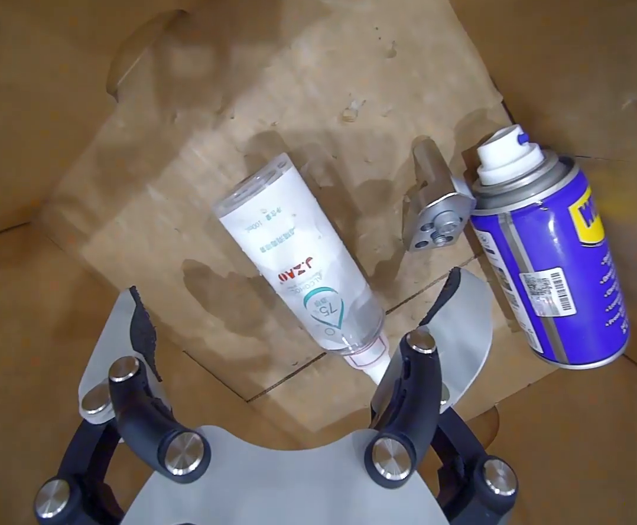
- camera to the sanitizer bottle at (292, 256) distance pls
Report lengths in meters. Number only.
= 0.114
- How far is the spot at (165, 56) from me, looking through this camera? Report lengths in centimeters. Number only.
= 11.3
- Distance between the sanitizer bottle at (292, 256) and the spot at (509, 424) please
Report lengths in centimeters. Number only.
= 20.3
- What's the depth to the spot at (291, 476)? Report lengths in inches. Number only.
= 2.3
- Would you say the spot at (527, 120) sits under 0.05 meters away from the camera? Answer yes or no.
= No
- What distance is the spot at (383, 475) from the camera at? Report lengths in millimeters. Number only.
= 59
